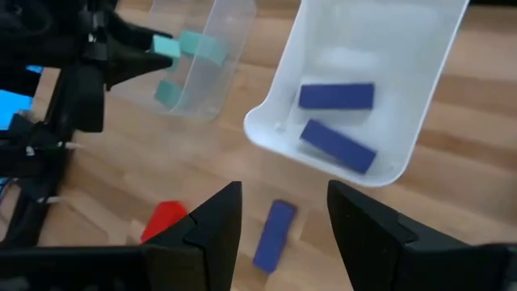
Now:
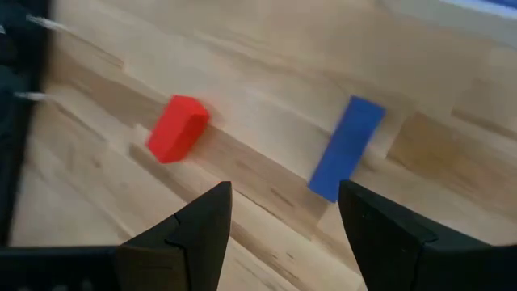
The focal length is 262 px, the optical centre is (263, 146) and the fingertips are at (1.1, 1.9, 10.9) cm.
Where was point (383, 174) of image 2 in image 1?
[299, 250]
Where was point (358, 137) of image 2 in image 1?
[279, 227]
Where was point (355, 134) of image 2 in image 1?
[277, 225]
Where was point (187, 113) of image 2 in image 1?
[173, 212]
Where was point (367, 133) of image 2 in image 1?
[284, 224]
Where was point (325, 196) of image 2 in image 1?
[265, 268]
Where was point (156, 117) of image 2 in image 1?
[148, 214]
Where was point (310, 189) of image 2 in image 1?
[255, 264]
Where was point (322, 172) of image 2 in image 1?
[260, 251]
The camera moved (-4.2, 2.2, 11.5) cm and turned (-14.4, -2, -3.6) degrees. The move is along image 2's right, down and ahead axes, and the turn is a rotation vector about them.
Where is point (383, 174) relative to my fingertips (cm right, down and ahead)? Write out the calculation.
Same point in image 1: (299, 250)
Lens distortion: small
With the camera's turn undone = (299, 250) rotated by (14.4, 2, 3.6) degrees = (302, 182)
Shift in x = 302 − 383 = -81 px
Pixels from centre = 302 − 263 = 39 px
Depth = (focal length × move right − pixels from centre × move ahead) ÷ shift = (262 × (-4.2) − 39 × 11.5) ÷ (-81) = (-1100.4 − 448.5) ÷ (-81) = -1548.9 ÷ (-81) = 19.1 cm
Right of the camera = (x − centre x) × depth ÷ focal length = (383 − 263) × 19.1 ÷ 262 = 8.7 cm
Down from the camera = (y − centre y) × depth ÷ focal length = (174 − 146) × 19.1 ÷ 262 = 2.0 cm
Offset = (right, down, depth) − fingertips = (8.7, 2.0, 19.1) − (1.1, 1.9, 10.9) = (7.6, 0.1, 8.2) cm
Would the fingertips close on that exact spot? no
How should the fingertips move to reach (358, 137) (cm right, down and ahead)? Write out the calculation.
Same point in image 1: (279, 227)
Lens distortion: small
With the camera's turn undone = (279, 227) rotated by (14.4, 2, 3.6) degrees = (284, 160)
Shift in x = 284 − 358 = -74 px
Pixels from centre = 284 − 263 = 21 px
Depth = (focal length × move right − pixels from centre × move ahead) ÷ shift = (262 × (-4.2) − 21 × 11.5) ÷ (-74) = (-1100.4 − 241.5) ÷ (-74) = -1341.9 ÷ (-74) = 18.1 cm
Right of the camera = (x − centre x) × depth ÷ focal length = (358 − 263) × 18.1 ÷ 262 = 6.6 cm
Down from the camera = (y − centre y) × depth ÷ focal length = (137 − 146) × 18.1 ÷ 262 = -0.6 cm
Offset = (right, down, depth) − fingertips = (6.6, -0.6, 18.1) − (1.1, 1.9, 10.9) = (5.5, -2.5, 7.2) cm
Would the fingertips close on that exact spot? no
